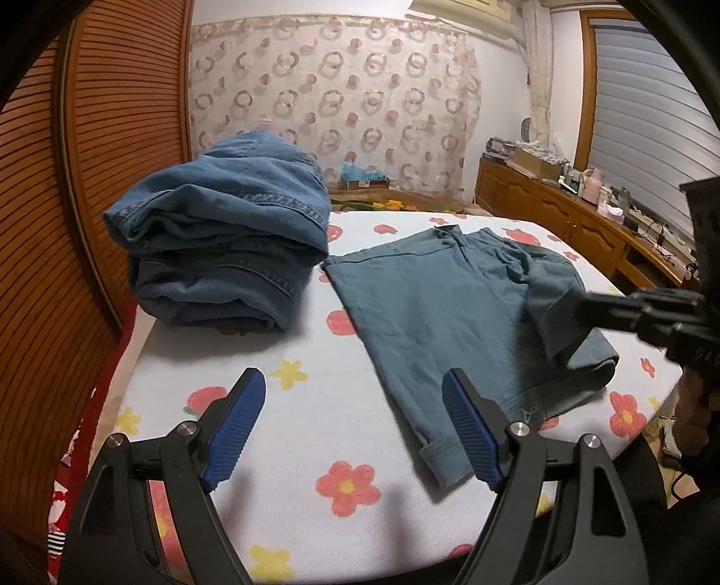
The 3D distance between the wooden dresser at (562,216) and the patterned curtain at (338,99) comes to 1.725 m.
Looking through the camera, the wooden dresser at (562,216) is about 1.326 m away.
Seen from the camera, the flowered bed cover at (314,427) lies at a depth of 0.160 m.
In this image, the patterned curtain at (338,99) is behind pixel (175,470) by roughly 1.600 m.
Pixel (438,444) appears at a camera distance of 0.141 m.
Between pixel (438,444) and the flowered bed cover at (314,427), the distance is 0.074 m.
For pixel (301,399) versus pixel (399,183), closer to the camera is pixel (301,399).
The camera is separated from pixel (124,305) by 0.593 m.
